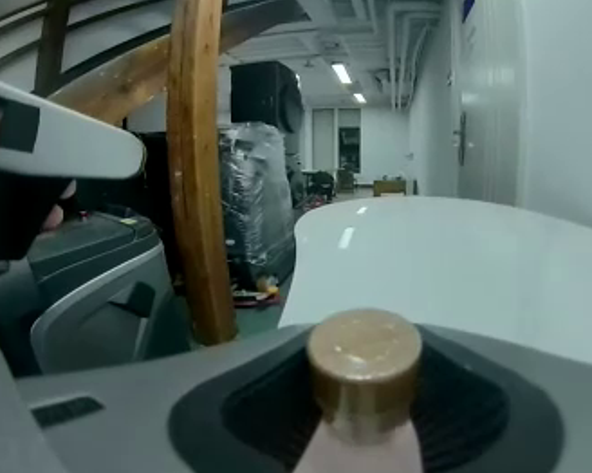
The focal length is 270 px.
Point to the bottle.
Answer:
(358,454)

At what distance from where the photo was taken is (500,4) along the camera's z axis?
579 millimetres

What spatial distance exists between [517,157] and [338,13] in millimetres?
2558

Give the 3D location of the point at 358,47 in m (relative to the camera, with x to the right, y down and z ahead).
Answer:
(0.630, -2.182, 2.657)

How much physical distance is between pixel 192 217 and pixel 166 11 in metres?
2.357

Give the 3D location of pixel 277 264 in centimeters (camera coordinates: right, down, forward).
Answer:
(-11.7, 17.1, 171.4)

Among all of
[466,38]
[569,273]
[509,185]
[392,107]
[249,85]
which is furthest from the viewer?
[392,107]

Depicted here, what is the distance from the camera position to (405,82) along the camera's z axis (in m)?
2.914

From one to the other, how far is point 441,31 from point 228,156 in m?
1.935

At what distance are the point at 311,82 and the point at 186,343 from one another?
3.364 metres

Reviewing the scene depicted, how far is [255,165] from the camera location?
1.470 meters

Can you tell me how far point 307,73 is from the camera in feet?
10.368

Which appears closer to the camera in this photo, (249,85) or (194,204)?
(194,204)

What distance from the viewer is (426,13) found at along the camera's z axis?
161.9 centimetres

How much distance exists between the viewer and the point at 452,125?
1.535 metres

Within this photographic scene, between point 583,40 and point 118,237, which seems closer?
point 583,40

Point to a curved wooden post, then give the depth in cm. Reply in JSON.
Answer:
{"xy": [208, 94], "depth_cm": 99.5}

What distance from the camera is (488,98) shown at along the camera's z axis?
2.852ft

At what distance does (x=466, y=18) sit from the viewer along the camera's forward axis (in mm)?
980
